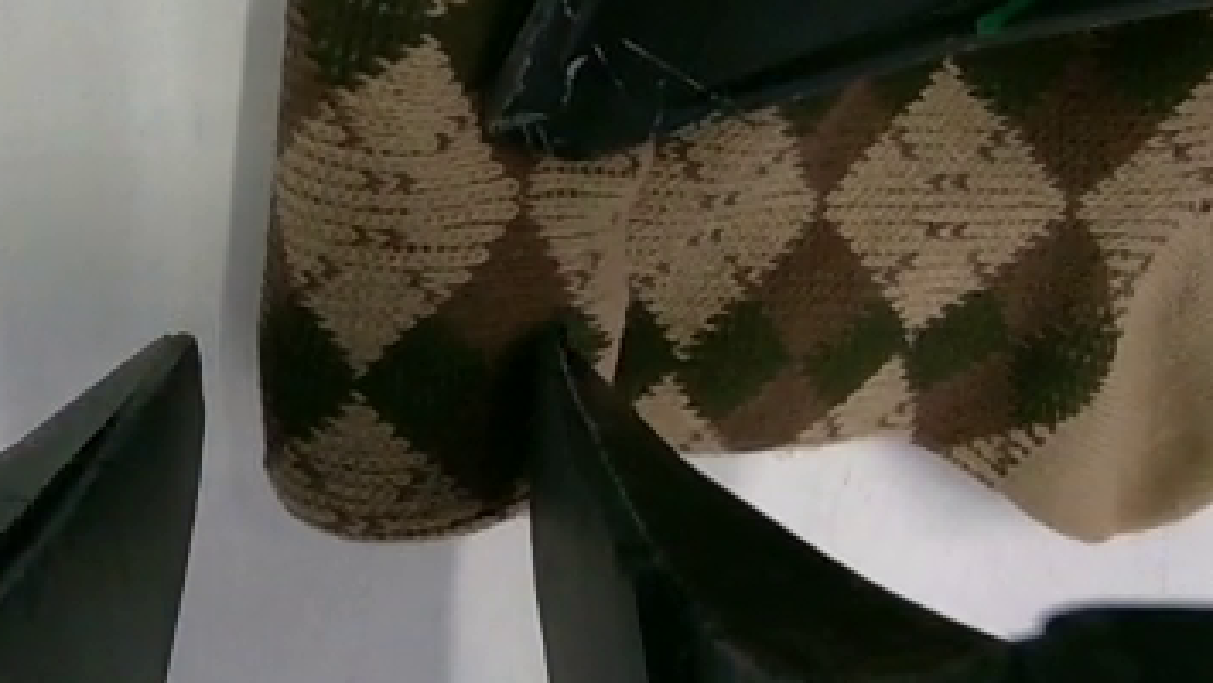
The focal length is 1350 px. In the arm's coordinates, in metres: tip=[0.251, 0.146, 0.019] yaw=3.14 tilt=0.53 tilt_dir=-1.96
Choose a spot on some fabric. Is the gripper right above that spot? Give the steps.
Fabric: at (1050, 261)
Going straight down, the gripper lands at: (359, 371)
Error right in the image ≈ 0.085 m
Error up in the image ≈ 0.005 m
Image right, in the arm's axes = (cos(yaw), sin(yaw)) = (cos(3.14), sin(3.14)) = (-1.000, 0.002)
Image up, in the arm's axes = (-sin(yaw), cos(yaw)) = (-0.002, -1.000)
Move = error right × image right + error up × image up = 0.085 × (-1.000, 0.002) + 0.005 × (-0.002, -1.000) = (-0.085, -0.005) m
Goal = tip + move = (0.251, 0.146) + (-0.085, -0.005) = (0.166, 0.141) m
Length of the move = √((-0.085)² + (-0.005)²) = 0.085 m
Lined up (within 0.02 m)? 0.085 ≥ 0.02, so no
